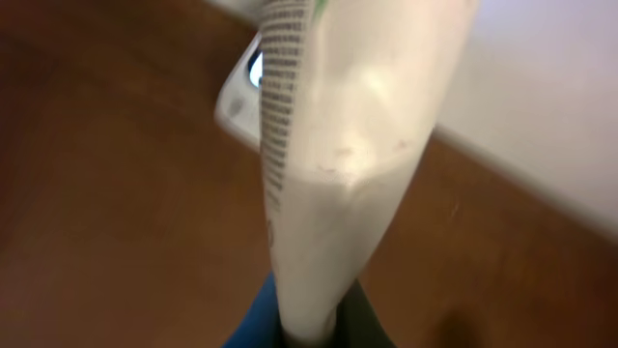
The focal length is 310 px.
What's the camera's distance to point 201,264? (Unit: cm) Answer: ~29.4 cm
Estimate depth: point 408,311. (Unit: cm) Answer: ~34.2 cm
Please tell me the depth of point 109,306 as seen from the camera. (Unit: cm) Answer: ~26.3 cm
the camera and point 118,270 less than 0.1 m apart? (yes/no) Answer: no
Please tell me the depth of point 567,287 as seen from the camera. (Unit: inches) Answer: ~16.5 in
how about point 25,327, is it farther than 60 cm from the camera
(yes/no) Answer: no
